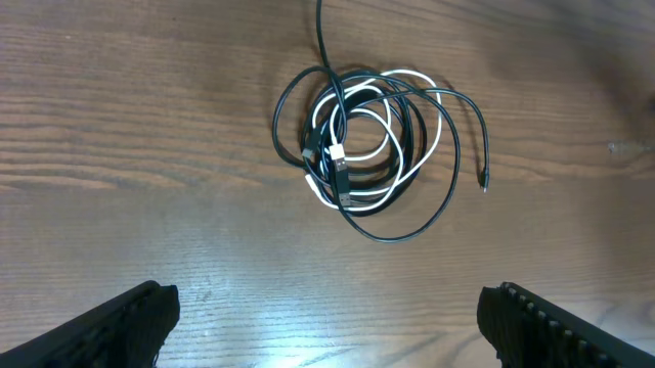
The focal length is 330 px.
Camera-to-surface at (632, 168) range (centimetres)?
Answer: about 48 centimetres
The surface at (225, 255) — depth (centimetres)?
Answer: about 33 centimetres
How far does the surface at (140, 161) lie from the point of view of this shot (centimetres)?
Answer: about 31 centimetres
